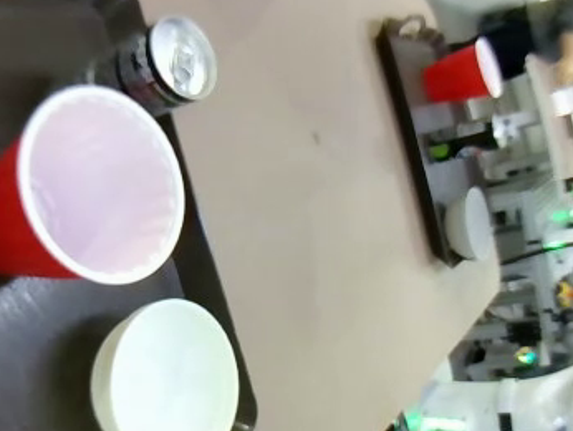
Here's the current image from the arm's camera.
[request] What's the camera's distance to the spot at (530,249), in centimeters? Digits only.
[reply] 261.0
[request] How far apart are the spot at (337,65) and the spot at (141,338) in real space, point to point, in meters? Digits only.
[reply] 0.495
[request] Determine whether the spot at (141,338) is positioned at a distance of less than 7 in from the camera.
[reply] no
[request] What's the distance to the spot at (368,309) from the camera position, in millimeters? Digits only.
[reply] 694
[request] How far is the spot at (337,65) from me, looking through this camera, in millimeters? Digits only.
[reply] 739
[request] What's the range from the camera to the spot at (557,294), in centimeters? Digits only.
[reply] 259.1
